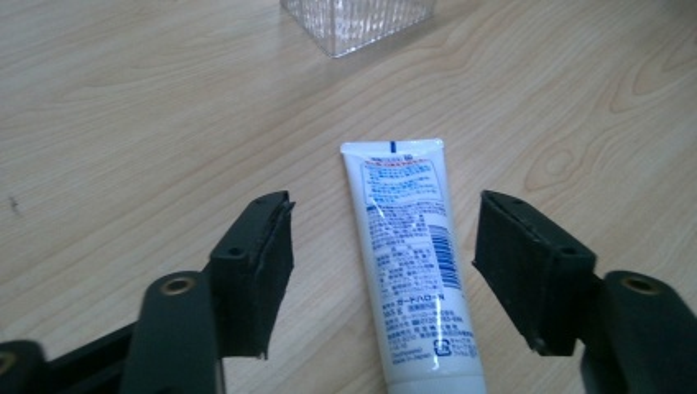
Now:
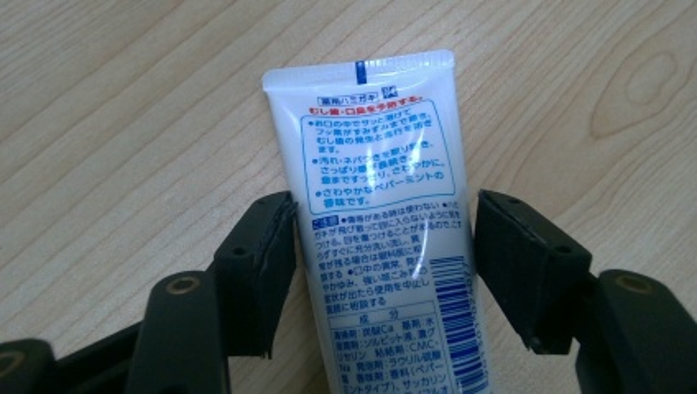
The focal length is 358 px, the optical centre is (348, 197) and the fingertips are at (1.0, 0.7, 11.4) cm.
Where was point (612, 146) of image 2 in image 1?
[539, 196]
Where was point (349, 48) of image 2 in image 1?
[386, 137]
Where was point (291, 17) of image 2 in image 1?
[356, 121]
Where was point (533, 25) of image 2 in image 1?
[488, 132]
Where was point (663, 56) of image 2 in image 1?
[564, 152]
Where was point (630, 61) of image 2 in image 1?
[546, 152]
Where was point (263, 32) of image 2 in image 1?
[341, 127]
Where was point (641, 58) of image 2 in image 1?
[552, 151]
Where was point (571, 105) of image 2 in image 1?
[512, 173]
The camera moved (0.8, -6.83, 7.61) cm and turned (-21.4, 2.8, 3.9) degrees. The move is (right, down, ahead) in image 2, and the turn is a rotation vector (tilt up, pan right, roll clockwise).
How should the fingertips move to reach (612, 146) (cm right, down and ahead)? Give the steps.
In image 1: (539, 196)
Lens distortion: small
Without the rotation = (539, 196) rotated by (21.4, -2.8, -3.9) degrees = (526, 44)
Disparity in y = 44 - 146 = -102 px
Pixels from centre = 44 - 197 = -153 px
Depth = (focal length × move down - pixels from centre × move ahead) / disparity = (358 × (-6.83) - (-153) × 7.61) / (-102) = (-2445.14 - (-1164.33)) / (-102) = -1280.81 / (-102) = 12.6 cm
Right of the camera = (x - centre x) × depth / focal length = (612 - 348) × 12.6 / 358 = 9.3 cm
Down from the camera = (y - centre y) × depth / focal length = (146 - 197) × 12.6 / 358 = -1.8 cm
From the fingertips = (right, down, depth) - fingertips = (9.3, -1.8, 12.6) - (1.0, 0.7, 11.4) = (8.3, -2.5, 1.2) cm
Between the fingers? no
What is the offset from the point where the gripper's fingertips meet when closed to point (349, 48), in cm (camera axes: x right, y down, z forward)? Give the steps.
In image 1: (386, 137)
Lens distortion: small
Without the rotation = (386, 137) rotated by (21.4, -2.8, -3.9) degrees = (363, -19)
Disparity in y = -19 - 48 = -67 px
Pixels from centre = -19 - 197 = -216 px
Depth = (focal length × move down - pixels from centre × move ahead) / disparity = (358 × (-6.83) - (-216) × 7.61) / (-67) = (-2445.14 - (-1643.76)) / (-67) = -801.38 / (-67) = 12.0 cm
Right of the camera = (x - centre x) × depth / focal length = (349 - 348) × 12.0 / 358 = 0.0 cm
Down from the camera = (y - centre y) × depth / focal length = (48 - 197) × 12.0 / 358 = -5.0 cm
From the fingertips = (right, down, depth) - fingertips = (0.0, -5.0, 12.0) - (1.0, 0.7, 11.4) = (-1.0, -5.7, 0.6) cm
Between the fingers? no
